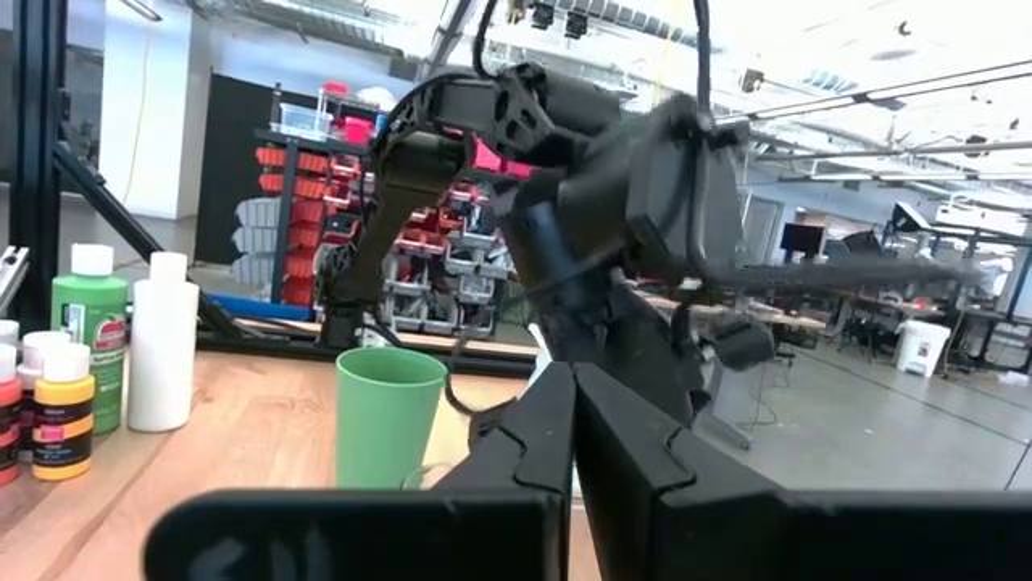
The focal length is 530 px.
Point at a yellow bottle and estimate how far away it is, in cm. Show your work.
Position in the image: (66, 386)
Opposite edges: (60, 480), (66, 343)
Size in the image = √((66 − 60)² + (480 − 343)²) = 137 px
Actual size ≈ 10.4 cm
Depth = focal length × actual size / size in the image = 530 × 10.4 / 137 = 40.2 cm
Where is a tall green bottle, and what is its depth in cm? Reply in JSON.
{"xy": [91, 292], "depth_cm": 43.1}
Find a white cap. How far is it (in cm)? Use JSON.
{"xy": [91, 255], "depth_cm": 43.8}
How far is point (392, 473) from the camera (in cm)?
40.3
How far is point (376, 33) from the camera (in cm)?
428.4
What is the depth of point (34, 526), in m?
0.35
